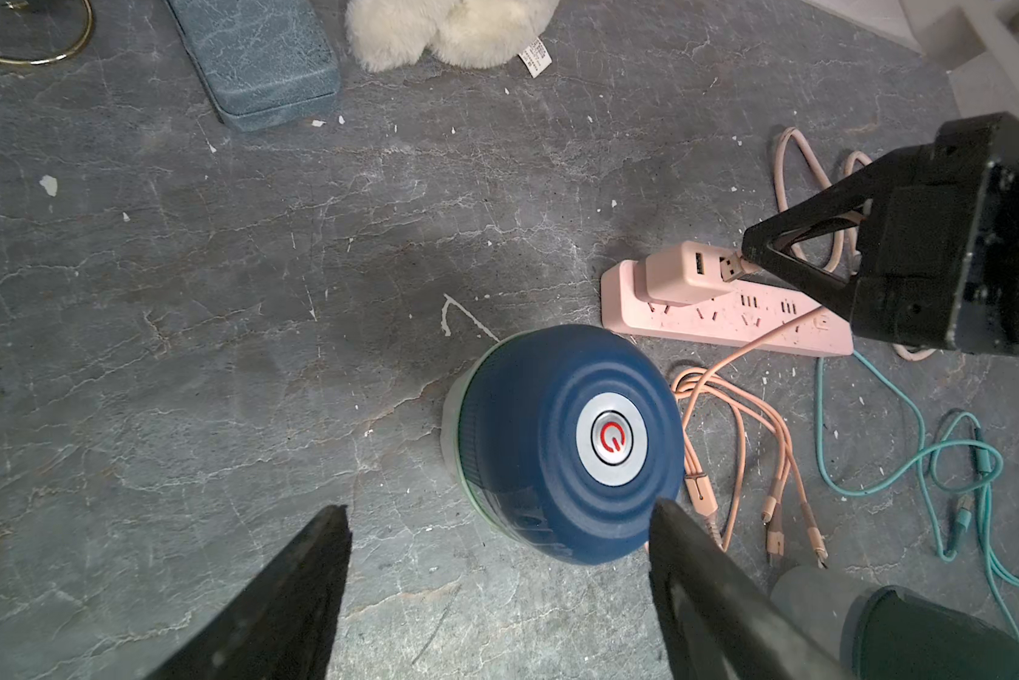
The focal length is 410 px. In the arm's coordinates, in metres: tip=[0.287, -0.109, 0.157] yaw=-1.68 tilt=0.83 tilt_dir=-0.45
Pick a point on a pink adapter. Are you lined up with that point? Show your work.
Pink adapter: at (679, 296)
Going straight down, the gripper lands at: (408, 475)
Error right in the picture ≈ 0.151 m
Error up in the picture ≈ 0.095 m
Picture right, in the arm's axes = (cos(yaw), sin(yaw)) = (cos(-1.68), sin(-1.68)) = (-0.109, -0.994)
Picture up, in the arm's axes = (-sin(yaw), cos(yaw)) = (0.994, -0.109)
Move = error right × picture right + error up × picture up = 0.151 × (-0.109, -0.994) + 0.095 × (0.994, -0.109) = (0.078, -0.160) m
Goal = tip + move = (0.287, -0.109) + (0.078, -0.160) = (0.365, -0.269) m
Length of the move = √(0.078² + (-0.160)²) = 0.178 m
Lined up (within 0.02 m)? 0.178 ≥ 0.02, so no
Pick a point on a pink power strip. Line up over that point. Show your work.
Pink power strip: at (736, 316)
Going straight down, the gripper lands at: (408, 475)
Error right in the picture ≈ 0.226 m
Error up in the picture ≈ 0.095 m
Picture right, in the arm's axes = (cos(yaw), sin(yaw)) = (cos(-1.68), sin(-1.68)) = (-0.109, -0.994)
Picture up, in the arm's axes = (-sin(yaw), cos(yaw)) = (0.994, -0.109)
Move = error right × picture right + error up × picture up = 0.226 × (-0.109, -0.994) + 0.095 × (0.994, -0.109) = (0.070, -0.235) m
Goal = tip + move = (0.287, -0.109) + (0.070, -0.235) = (0.357, -0.344) m
Length of the move = √(0.070² + (-0.235)²) = 0.245 m
Lined up already (within 0.02 m)? 0.245 ≥ 0.02, so no
